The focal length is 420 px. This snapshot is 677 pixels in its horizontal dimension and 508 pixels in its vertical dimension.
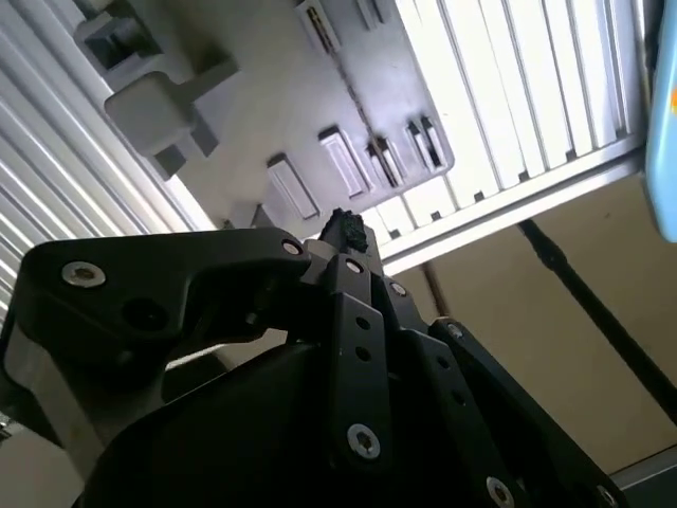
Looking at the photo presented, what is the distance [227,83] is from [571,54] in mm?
253

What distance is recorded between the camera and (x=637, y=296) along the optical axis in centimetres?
140.1

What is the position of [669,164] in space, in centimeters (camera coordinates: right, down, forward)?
(24.5, -6.5, 30.6)

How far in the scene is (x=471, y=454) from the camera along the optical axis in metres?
0.07

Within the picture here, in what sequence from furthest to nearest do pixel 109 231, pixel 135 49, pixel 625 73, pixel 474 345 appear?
pixel 109 231
pixel 625 73
pixel 135 49
pixel 474 345

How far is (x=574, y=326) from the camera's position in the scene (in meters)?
1.46

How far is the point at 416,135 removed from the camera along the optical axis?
1.000 feet

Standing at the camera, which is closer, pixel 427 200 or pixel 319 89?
pixel 319 89

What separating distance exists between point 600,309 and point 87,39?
64.2 centimetres

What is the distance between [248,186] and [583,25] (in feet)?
0.90

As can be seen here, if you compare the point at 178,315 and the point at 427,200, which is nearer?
the point at 178,315

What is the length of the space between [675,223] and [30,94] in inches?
20.12

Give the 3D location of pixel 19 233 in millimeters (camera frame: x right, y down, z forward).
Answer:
(-286, -18, 372)

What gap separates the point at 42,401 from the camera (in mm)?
68

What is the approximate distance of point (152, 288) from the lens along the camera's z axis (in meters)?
0.07

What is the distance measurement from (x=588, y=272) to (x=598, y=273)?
0.103 feet

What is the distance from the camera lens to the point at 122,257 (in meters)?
0.08

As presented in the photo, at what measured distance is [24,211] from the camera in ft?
1.19

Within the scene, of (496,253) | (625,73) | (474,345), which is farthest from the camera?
(496,253)

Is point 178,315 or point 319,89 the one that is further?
point 319,89

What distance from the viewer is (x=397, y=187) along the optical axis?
347mm

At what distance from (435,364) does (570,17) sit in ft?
1.02

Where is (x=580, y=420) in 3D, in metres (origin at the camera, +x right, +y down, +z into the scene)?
(0.931, 0.643, 1.588)
